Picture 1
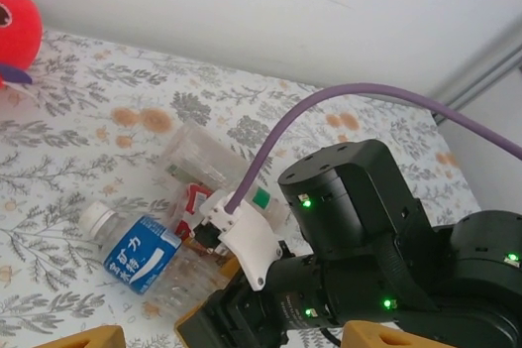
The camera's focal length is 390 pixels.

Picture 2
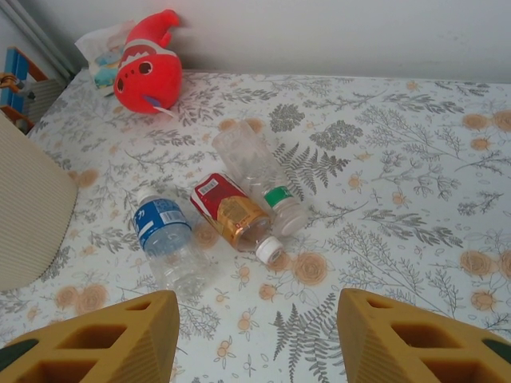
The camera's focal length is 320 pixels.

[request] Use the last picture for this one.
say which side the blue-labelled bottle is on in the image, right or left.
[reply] left
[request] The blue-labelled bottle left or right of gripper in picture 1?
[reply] left
